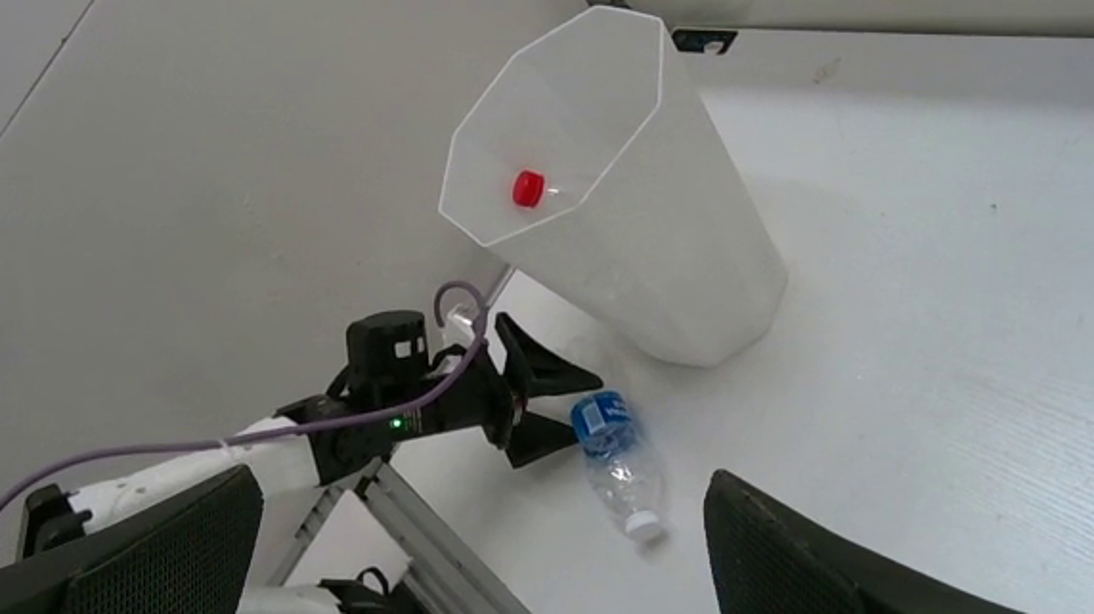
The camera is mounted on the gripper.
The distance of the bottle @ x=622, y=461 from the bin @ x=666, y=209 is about 26.9 cm.
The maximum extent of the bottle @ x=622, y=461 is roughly 15.3 cm.
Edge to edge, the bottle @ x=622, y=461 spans 7.4 cm.
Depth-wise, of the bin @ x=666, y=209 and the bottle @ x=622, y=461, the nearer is the bin.
